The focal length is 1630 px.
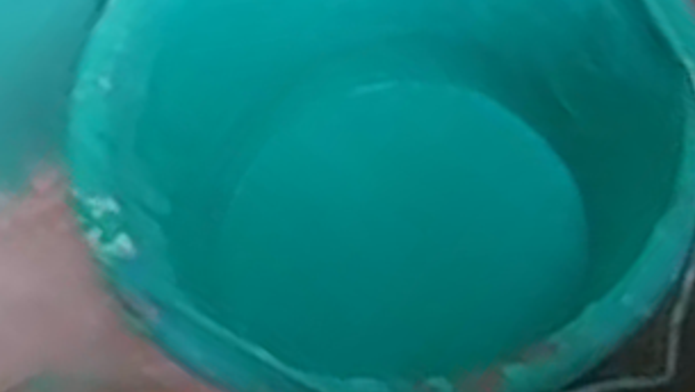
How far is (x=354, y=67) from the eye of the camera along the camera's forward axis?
2.434 ft

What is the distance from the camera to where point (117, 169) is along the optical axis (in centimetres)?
64.5

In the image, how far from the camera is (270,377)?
577mm

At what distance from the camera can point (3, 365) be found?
74.4 cm

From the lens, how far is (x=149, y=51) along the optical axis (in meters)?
0.662

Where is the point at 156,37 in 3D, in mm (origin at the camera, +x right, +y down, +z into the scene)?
(-77, -64, 663)

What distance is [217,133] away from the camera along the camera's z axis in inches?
28.33

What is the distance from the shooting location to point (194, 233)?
28.55 inches

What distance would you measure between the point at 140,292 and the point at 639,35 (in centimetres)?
22.5

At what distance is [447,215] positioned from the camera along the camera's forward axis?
76.5cm

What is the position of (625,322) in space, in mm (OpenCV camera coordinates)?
(98, 45, 574)

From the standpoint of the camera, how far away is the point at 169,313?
590 mm

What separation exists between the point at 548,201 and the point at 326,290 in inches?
4.44

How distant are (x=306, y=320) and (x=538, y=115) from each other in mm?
143

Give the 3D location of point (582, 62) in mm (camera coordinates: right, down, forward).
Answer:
(102, -58, 702)

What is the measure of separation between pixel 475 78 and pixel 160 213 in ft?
0.565
